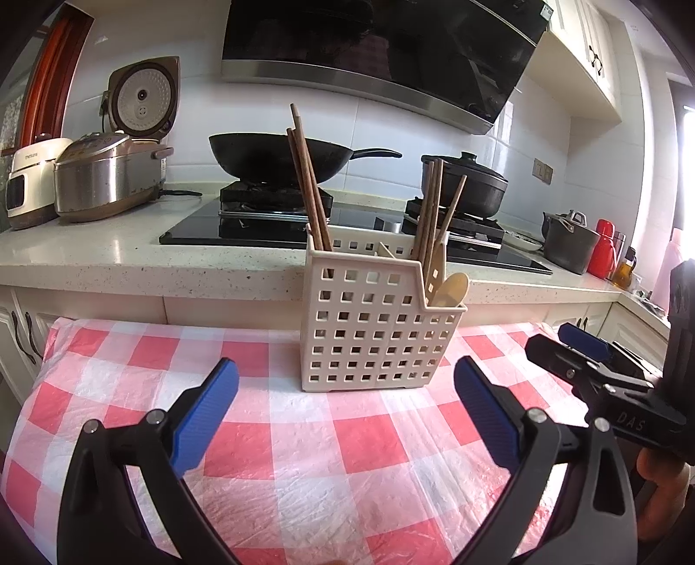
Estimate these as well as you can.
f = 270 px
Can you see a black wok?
yes
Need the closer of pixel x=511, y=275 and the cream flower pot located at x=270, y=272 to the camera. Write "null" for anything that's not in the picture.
null
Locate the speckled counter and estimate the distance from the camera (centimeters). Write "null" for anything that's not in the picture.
x=130, y=265, 22.9 cm
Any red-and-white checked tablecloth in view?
yes
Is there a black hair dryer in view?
no
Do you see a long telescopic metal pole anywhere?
no
